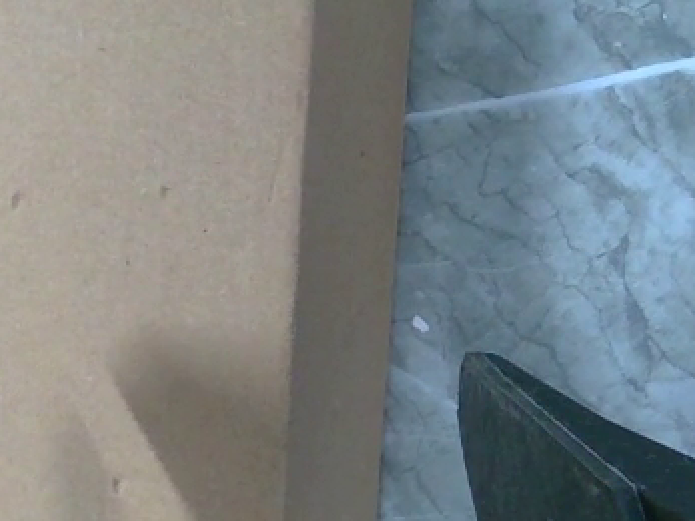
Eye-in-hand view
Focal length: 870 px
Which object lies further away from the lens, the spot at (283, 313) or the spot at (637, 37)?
the spot at (637, 37)
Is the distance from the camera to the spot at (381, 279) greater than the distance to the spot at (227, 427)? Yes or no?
yes
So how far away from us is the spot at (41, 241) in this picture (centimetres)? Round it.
17 cm
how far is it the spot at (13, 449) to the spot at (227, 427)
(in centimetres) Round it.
5 cm
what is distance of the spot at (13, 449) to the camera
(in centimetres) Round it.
17 cm
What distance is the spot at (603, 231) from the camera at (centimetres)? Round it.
20 cm
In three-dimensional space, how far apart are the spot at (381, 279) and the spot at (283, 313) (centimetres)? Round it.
5 cm
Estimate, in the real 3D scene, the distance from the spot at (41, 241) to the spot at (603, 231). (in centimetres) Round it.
12 cm
